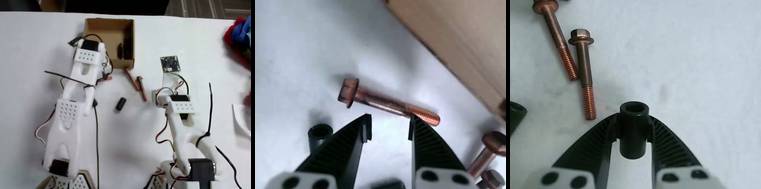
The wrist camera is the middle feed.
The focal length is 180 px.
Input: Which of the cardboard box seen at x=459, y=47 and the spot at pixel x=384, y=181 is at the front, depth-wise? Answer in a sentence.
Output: Weighing the cardboard box seen at x=459, y=47 against the spot at pixel x=384, y=181 for camera distance, the nearer is the cardboard box seen at x=459, y=47.
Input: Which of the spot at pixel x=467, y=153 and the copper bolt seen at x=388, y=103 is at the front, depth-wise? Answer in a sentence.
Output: Weighing the spot at pixel x=467, y=153 against the copper bolt seen at x=388, y=103 for camera distance, the nearer is the copper bolt seen at x=388, y=103.
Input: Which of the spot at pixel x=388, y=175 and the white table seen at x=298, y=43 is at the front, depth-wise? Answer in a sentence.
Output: Weighing the spot at pixel x=388, y=175 against the white table seen at x=298, y=43 for camera distance, the nearer is the white table seen at x=298, y=43.
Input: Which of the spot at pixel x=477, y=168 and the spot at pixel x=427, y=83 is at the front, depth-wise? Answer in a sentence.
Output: Weighing the spot at pixel x=477, y=168 against the spot at pixel x=427, y=83 for camera distance, the nearer is the spot at pixel x=427, y=83.
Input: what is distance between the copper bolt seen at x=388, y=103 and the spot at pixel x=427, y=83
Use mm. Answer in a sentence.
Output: Between the copper bolt seen at x=388, y=103 and the spot at pixel x=427, y=83, the distance is 31 mm.
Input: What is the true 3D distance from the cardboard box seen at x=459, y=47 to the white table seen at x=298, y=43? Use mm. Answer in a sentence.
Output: Going straight from the cardboard box seen at x=459, y=47 to the white table seen at x=298, y=43 covers 101 mm.
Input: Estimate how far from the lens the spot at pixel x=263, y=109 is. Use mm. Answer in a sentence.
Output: Seen from the camera, the spot at pixel x=263, y=109 lies at a depth of 135 mm.
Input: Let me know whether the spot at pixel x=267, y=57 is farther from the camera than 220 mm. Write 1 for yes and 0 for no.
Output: 0
